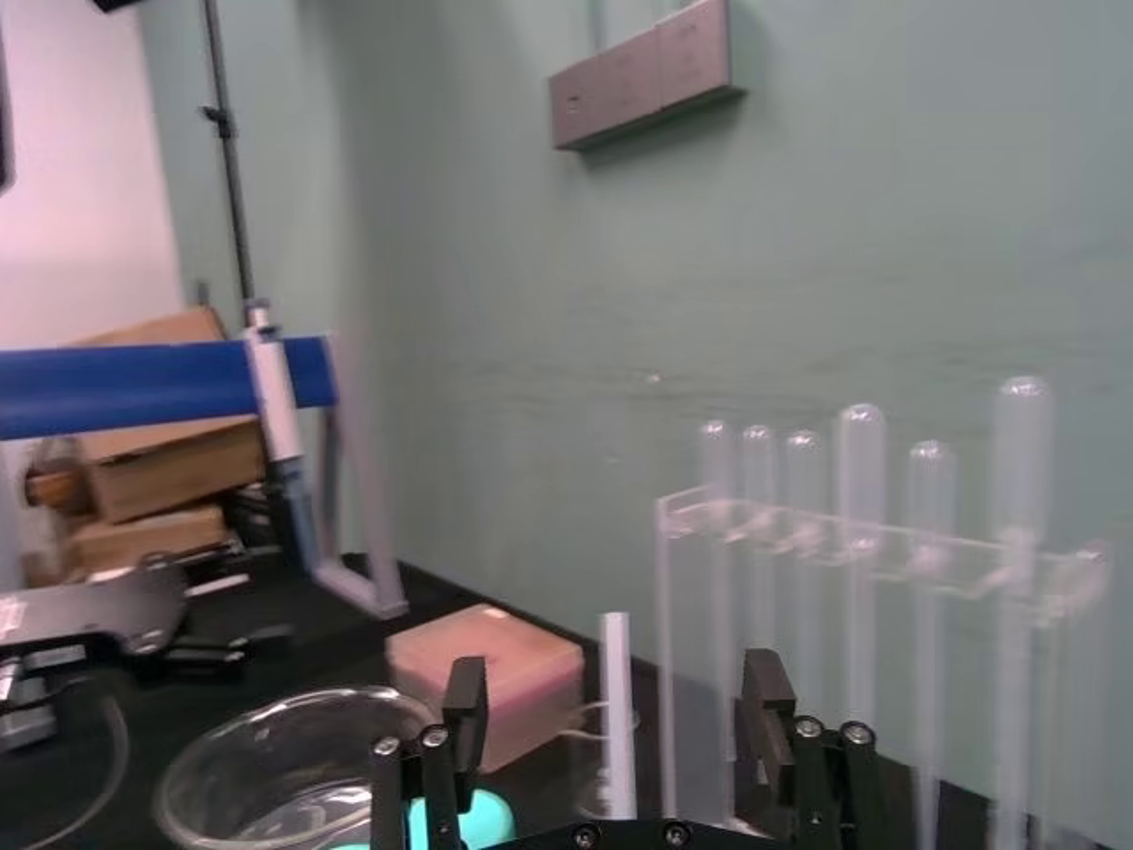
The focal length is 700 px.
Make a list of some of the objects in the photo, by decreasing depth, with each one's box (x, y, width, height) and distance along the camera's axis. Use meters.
- cardboard box: [76, 308, 188, 214], 1.652 m
- cardboard box: [66, 506, 162, 70], 1.537 m
- black tripod stand: [202, 0, 53, 306], 1.008 m
- metal electrical switch box: [549, 0, 195, 151], 0.705 m
- clear test tube rack: [655, 379, 457, 471], 0.622 m
- blue roll: [0, 336, 336, 103], 0.527 m
- cardboard box: [388, 604, 196, 168], 0.440 m
- clear test tube: [701, 420, 39, 403], 0.294 m
- clear glass bowl: [154, 687, 281, 163], 0.287 m
- clear test tube: [837, 404, 48, 320], 0.234 m
- clear test tube: [906, 441, 52, 409], 0.221 m
- clear test tube: [991, 377, 62, 473], 0.206 m

